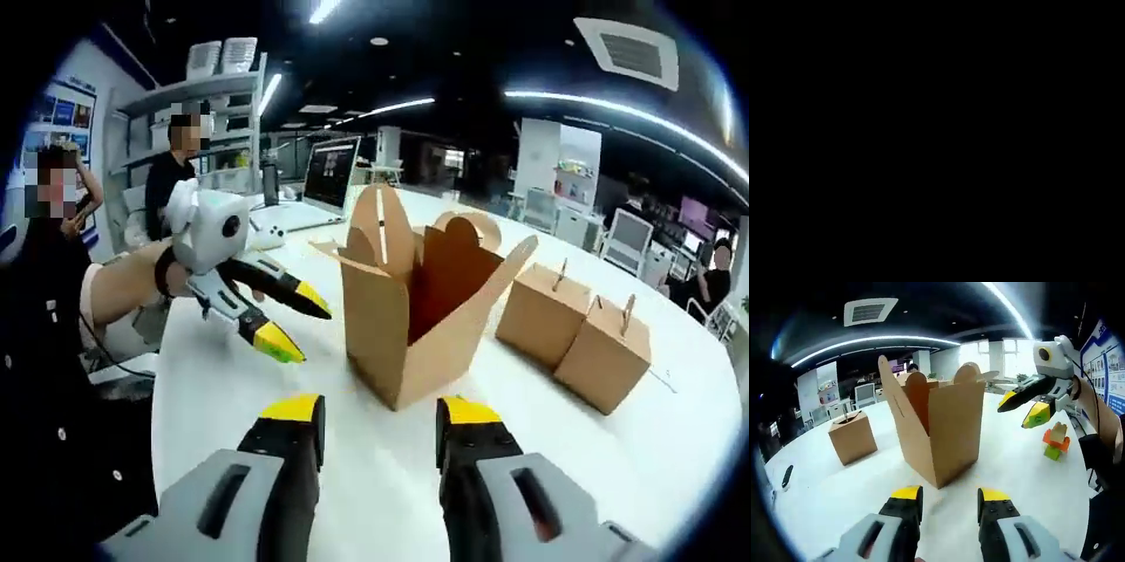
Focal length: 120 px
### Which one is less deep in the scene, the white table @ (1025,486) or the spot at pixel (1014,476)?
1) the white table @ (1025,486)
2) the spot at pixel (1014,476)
1) the white table @ (1025,486)

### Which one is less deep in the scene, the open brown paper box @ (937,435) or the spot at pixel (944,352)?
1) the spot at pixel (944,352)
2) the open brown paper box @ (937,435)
2) the open brown paper box @ (937,435)

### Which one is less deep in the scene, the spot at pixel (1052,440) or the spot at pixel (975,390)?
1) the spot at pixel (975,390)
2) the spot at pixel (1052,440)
1) the spot at pixel (975,390)

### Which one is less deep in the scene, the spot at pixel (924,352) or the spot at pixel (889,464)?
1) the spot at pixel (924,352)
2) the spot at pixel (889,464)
2) the spot at pixel (889,464)

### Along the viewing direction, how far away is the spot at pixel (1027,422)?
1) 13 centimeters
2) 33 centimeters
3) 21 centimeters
1) 13 centimeters

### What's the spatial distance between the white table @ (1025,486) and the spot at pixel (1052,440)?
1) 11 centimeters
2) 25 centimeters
1) 11 centimeters

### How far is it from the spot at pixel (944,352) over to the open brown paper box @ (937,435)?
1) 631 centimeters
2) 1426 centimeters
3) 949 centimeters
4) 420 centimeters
1) 631 centimeters

